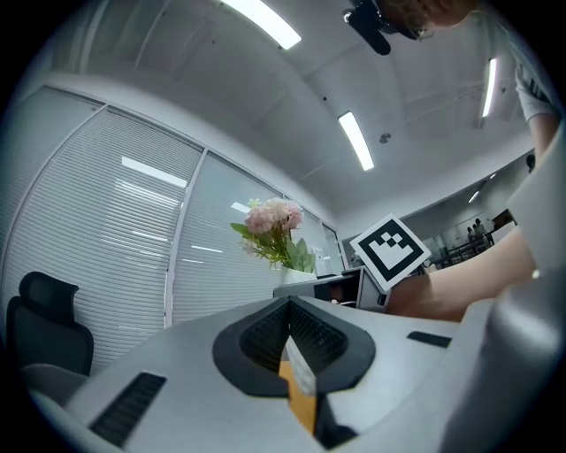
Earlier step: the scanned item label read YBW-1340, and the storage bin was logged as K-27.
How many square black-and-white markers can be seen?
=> One marker
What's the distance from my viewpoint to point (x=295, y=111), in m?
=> 1.78 metres.
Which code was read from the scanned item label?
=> The scanned item label read YBW-1340.
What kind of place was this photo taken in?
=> It was taken indoors, in what looks like an office with blinds and ceiling lights.
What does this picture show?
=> A wide-angle view past a gripper's dark jaws shows pink flowers, a black-and-white square marker, a person's arm and an office with blinds along one side.
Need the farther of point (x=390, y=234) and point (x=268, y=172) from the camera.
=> Point (x=268, y=172).
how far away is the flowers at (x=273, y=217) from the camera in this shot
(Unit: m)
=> 0.19 metres.
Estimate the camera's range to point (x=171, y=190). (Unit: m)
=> 0.72 metres.
